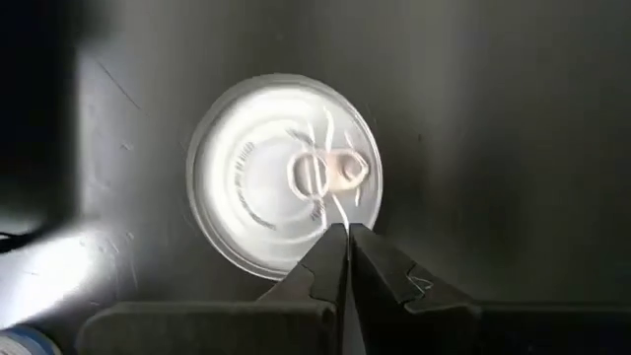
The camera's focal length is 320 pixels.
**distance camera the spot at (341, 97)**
16.0 centimeters

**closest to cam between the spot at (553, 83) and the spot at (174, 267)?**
the spot at (553, 83)

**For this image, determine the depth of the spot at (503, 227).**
15.0 centimeters

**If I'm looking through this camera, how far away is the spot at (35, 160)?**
20.8 centimeters

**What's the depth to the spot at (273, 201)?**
15.3 centimeters

